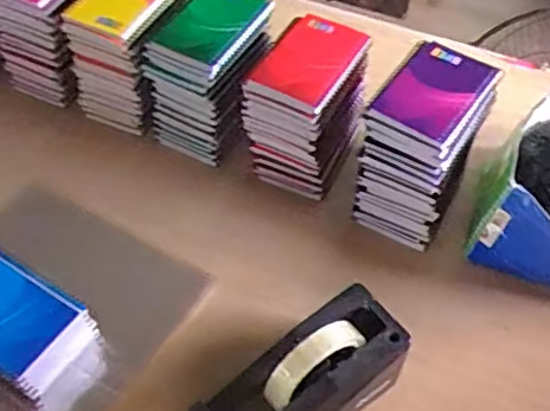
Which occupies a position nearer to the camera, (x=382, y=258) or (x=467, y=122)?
(x=467, y=122)

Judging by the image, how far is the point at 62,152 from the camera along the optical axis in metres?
0.867

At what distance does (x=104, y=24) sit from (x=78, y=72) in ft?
0.373

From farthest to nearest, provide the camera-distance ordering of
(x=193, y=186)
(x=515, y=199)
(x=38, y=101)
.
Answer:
(x=38, y=101)
(x=193, y=186)
(x=515, y=199)

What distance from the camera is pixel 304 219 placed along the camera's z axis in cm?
79.2

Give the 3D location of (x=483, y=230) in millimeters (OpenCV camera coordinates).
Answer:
(223, 27, 716)

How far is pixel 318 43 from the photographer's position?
2.452ft

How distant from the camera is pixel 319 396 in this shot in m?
0.569

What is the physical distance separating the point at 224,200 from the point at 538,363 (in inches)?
15.47

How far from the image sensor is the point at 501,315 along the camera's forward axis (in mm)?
720

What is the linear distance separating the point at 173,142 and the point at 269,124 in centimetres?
17.1

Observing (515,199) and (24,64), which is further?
(24,64)

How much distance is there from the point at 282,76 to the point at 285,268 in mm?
211

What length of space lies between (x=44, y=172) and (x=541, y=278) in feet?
1.971

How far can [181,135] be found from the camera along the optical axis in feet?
2.753

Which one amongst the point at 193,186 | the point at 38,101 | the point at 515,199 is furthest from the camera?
the point at 38,101

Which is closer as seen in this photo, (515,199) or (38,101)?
(515,199)

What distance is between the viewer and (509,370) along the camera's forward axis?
67.6 centimetres

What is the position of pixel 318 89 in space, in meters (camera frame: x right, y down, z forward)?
(0.047, -0.126, 0.720)

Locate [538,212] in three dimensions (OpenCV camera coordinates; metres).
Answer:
(0.255, 0.007, 0.646)

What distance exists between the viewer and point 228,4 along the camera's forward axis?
32.37 inches

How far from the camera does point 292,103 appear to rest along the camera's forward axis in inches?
27.18

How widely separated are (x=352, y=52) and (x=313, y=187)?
16.9 centimetres
